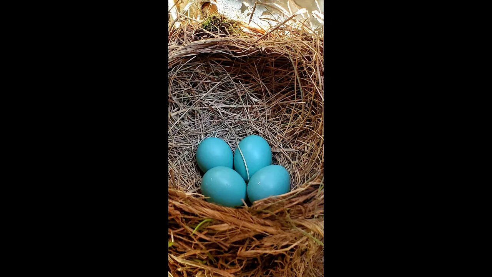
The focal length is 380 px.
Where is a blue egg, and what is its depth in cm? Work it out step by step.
Location: (252, 156)
Edge pixels: (240, 175), (263, 138)
Apparent size = sqrt((263 - 240)^2 + (175 - 138)^2) = 44 px
Actual size: about 2.7 cm
Depth = focal length * actual size / apparent size = 380 * 2.7 / 44 = 23.3 cm
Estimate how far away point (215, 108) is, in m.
0.258
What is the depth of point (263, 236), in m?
0.185
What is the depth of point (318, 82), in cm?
21.5
